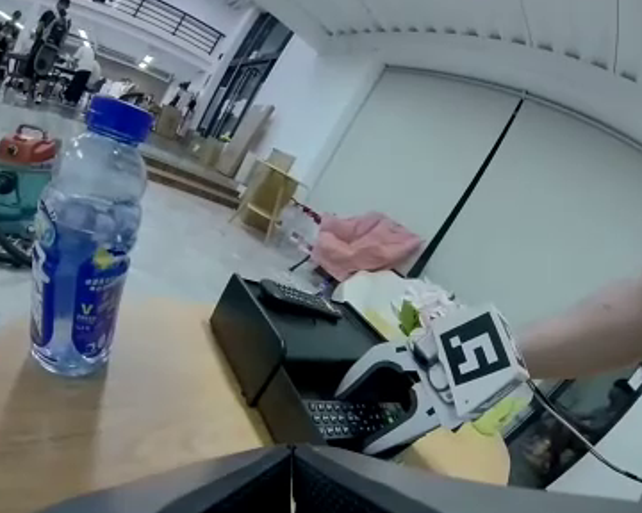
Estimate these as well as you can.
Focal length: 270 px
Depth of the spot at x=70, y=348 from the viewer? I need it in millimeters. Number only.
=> 139
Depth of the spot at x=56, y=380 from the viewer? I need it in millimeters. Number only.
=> 141
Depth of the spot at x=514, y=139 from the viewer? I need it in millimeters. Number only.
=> 2131
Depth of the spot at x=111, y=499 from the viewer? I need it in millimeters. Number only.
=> 43
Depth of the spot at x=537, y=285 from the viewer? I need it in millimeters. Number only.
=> 1774
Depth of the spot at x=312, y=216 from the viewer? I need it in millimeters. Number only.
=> 2887
